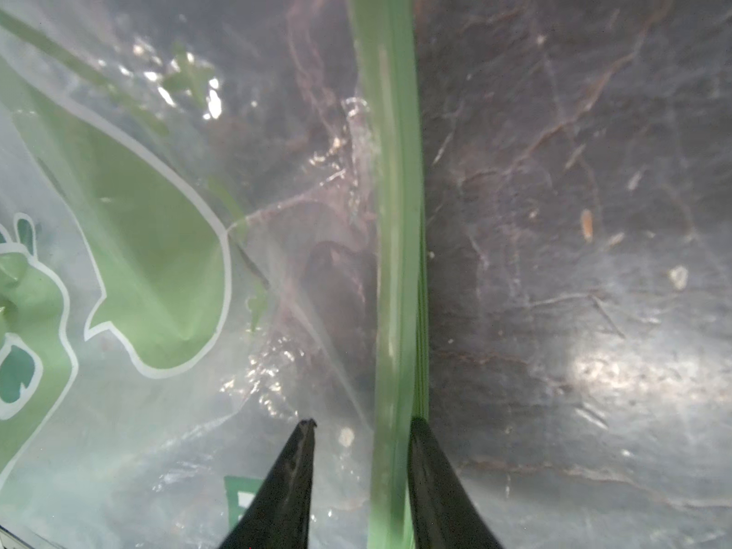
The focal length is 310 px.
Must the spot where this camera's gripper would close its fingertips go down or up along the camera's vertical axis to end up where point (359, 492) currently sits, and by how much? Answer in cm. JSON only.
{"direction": "down", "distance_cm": 2.8}

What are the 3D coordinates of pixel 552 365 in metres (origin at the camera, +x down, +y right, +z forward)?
(0.022, 0.049, 0.083)

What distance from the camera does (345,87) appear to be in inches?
3.12

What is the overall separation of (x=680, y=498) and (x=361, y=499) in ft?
0.30

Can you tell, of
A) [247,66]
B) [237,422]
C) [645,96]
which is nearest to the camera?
[645,96]

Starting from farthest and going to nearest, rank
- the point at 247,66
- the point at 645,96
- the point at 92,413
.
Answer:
the point at 92,413, the point at 247,66, the point at 645,96

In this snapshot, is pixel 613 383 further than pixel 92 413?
No

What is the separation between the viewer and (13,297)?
0.14 meters

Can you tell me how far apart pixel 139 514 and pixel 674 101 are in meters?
0.25

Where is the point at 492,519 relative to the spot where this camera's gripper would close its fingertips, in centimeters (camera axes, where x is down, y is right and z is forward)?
(2.5, 4.3, 0.4)

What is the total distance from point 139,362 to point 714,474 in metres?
0.19

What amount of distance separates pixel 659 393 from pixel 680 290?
24 mm

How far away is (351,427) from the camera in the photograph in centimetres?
10.8

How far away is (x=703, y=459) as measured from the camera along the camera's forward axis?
7.7 centimetres

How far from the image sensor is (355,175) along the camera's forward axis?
0.09m

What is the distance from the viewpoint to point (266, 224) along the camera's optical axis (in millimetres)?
99

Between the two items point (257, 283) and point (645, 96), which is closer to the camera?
point (645, 96)

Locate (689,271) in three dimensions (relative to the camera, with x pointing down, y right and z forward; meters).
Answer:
(-0.001, 0.070, 0.069)

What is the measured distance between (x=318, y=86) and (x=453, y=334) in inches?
2.93

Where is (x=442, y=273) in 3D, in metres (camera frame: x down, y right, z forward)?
(0.000, 0.021, 0.086)

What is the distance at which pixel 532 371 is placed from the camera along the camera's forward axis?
0.09 meters

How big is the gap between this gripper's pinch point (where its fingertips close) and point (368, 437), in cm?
1.1

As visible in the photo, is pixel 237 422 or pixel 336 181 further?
pixel 237 422

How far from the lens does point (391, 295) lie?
89 millimetres

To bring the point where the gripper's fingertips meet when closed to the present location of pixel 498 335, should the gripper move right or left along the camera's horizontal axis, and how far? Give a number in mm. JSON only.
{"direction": "right", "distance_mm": 39}

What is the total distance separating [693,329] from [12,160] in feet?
0.77

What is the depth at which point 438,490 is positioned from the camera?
0.07 metres
